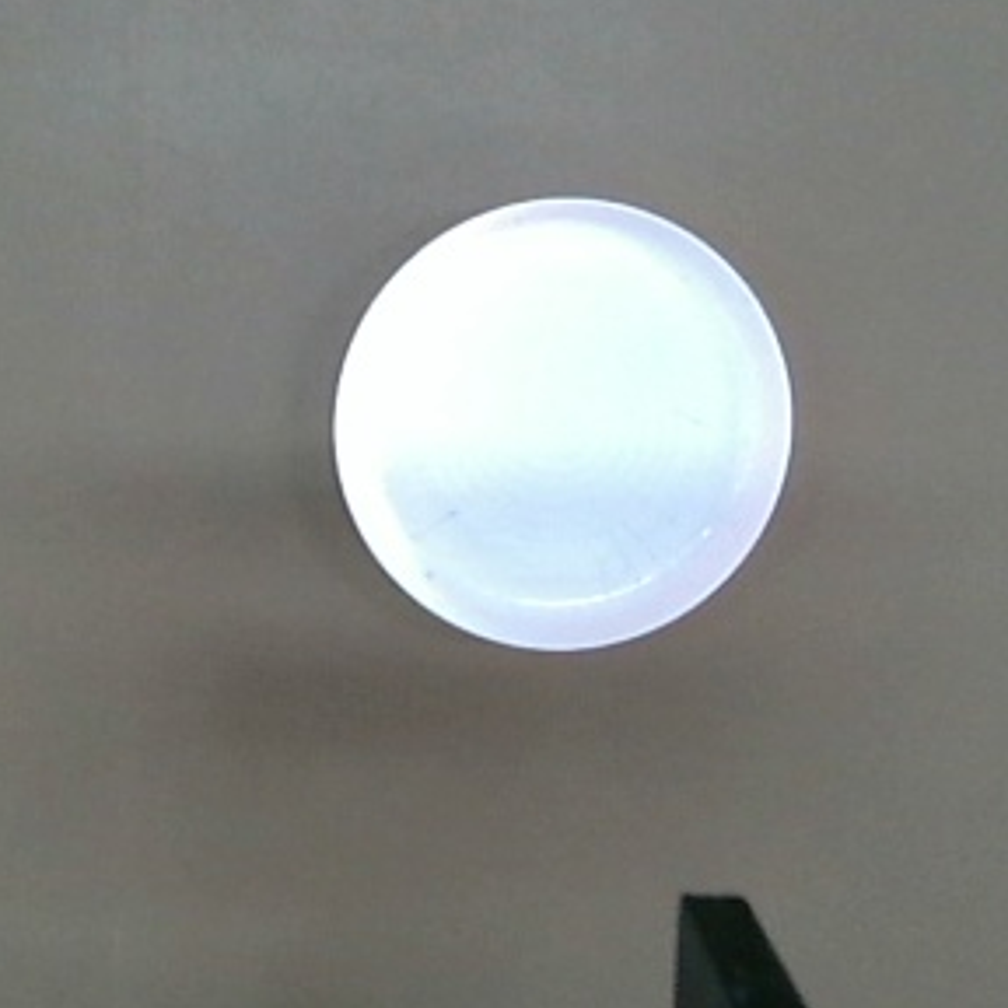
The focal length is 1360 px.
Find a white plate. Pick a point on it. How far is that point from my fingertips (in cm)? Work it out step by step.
Where the fingertips would meet: pixel (290, 925), depth: about 16.4 cm
White plate: pixel (561, 411), depth: about 55.9 cm
Forward = object depth - fingertip depth = 55.9 - 16.4 = 39.5 cm
Right of the fingertips: about 8.6 cm
Down from the fingertips: about -6.8 cm
Distance = sqrt(forward^2 + right^2 + down^2) = sqrt(39.5^2 + 8.6^2 + (-6.8)^2) = 41.0 cm
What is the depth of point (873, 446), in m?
0.566
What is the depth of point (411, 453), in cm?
56.0
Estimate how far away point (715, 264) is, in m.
0.536
